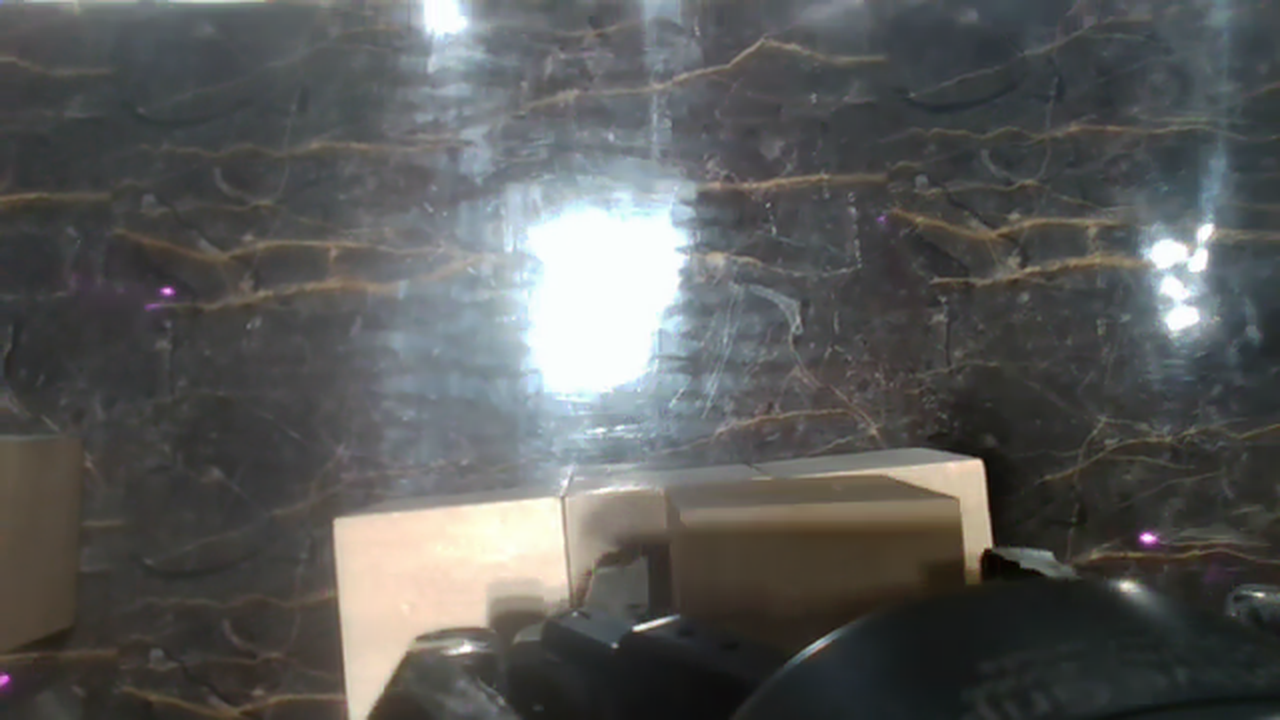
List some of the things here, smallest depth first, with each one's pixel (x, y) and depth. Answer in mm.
brown cardboard box: [407, 571]; 240 mm
brown cardboard box: [41, 489]; 273 mm

